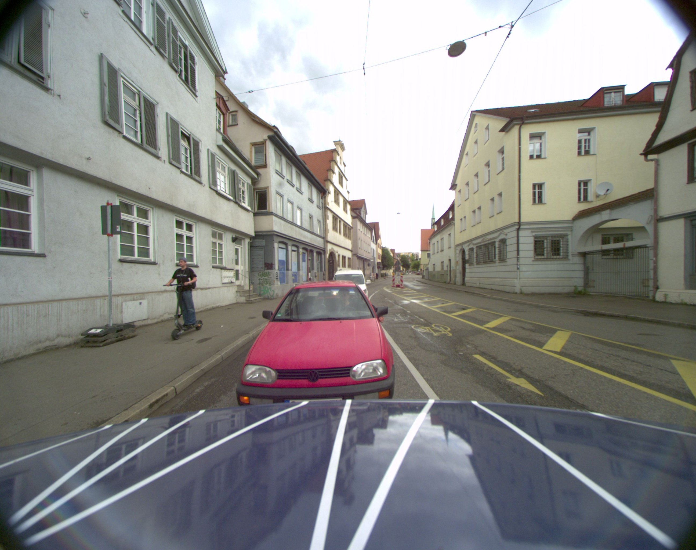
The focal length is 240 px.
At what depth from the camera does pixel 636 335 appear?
247 inches

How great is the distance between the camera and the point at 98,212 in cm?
565

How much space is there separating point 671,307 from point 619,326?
17.0 feet

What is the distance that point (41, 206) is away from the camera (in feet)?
15.1

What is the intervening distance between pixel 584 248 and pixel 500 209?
17.6 feet

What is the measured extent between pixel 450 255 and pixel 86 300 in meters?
30.3

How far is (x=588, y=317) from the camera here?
914cm

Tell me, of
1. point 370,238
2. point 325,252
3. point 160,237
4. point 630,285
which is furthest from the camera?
point 370,238

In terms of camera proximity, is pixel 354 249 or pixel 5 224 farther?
pixel 354 249

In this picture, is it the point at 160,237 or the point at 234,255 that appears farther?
the point at 234,255

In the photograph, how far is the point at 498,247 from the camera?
17814 mm

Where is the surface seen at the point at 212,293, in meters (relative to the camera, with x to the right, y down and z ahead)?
(-5.58, 0.66, 9.99)

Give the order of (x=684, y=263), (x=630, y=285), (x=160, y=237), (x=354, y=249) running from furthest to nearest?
(x=354, y=249) → (x=630, y=285) → (x=684, y=263) → (x=160, y=237)

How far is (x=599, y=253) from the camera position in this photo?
45.5ft

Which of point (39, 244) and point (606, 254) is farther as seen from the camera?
point (606, 254)

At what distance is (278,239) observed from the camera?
14.6 metres

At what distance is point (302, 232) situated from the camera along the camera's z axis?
18.6 m

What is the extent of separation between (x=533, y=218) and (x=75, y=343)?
809 inches

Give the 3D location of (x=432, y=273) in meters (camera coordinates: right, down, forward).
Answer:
(13.83, -0.66, 40.72)

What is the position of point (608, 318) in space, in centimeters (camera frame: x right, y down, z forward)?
(898, 143, 849)

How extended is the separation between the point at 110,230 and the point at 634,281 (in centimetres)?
2420

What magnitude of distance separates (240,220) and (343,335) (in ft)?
36.8

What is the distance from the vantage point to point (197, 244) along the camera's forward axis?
9221mm
